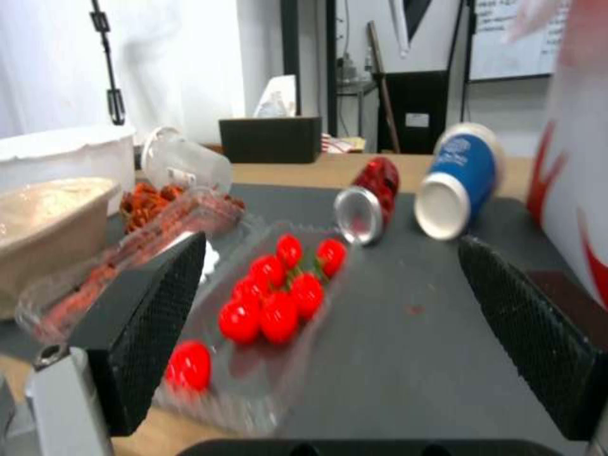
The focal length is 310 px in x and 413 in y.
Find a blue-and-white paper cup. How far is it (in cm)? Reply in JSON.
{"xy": [463, 178], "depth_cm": 34.9}
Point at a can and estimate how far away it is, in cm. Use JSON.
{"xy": [364, 206], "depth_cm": 34.7}
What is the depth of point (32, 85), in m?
1.02
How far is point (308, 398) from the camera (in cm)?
20.1
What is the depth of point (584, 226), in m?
0.25
